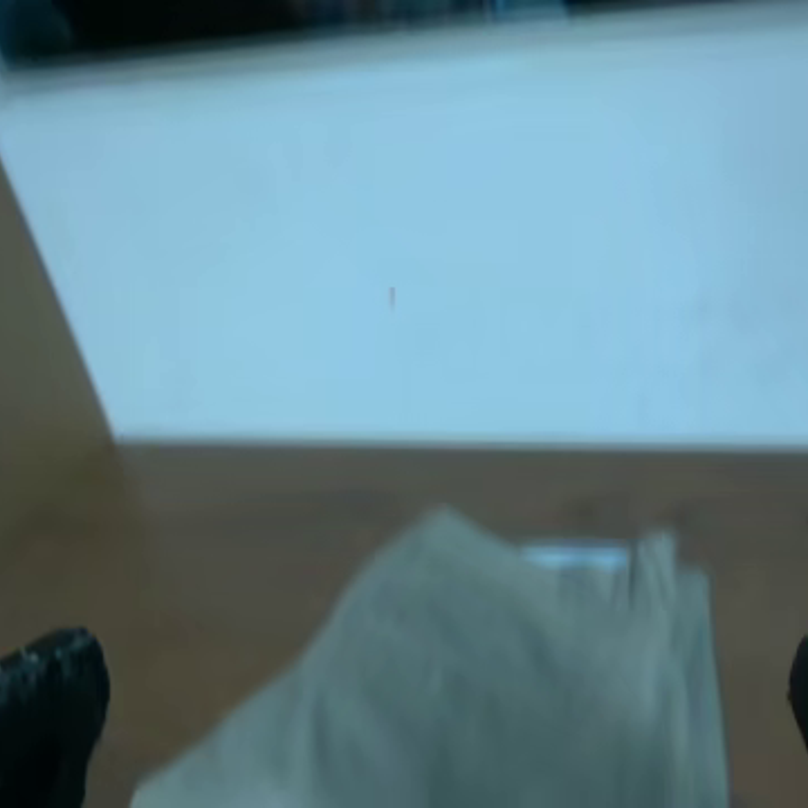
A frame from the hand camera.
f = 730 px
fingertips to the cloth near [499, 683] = 15.3 inches
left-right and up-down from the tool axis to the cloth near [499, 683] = 1.2 inches right, then 11.3 inches down
